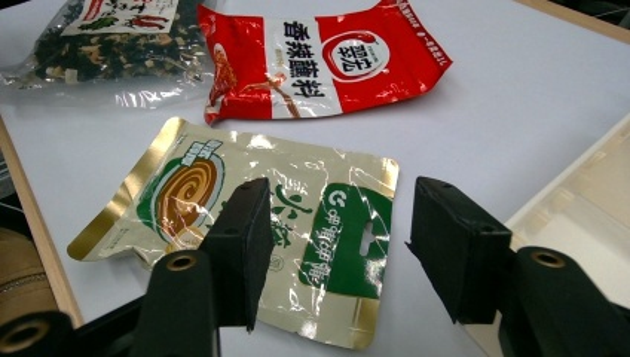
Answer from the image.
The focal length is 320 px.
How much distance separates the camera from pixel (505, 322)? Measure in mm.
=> 70 mm.
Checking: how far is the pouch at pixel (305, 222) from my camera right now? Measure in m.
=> 0.204 m.
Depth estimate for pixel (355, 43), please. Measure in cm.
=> 32.1 cm.
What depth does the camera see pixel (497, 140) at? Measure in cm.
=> 25.1 cm.
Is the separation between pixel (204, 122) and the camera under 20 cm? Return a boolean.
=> False
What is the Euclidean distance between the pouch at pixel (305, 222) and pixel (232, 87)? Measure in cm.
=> 13.2 cm.
